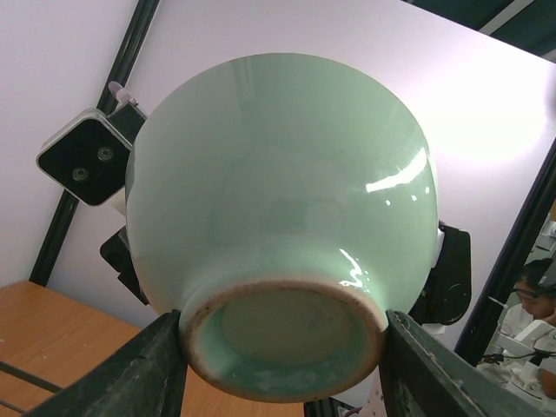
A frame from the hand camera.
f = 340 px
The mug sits 85 mm from the camera.
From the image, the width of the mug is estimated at 99 mm.
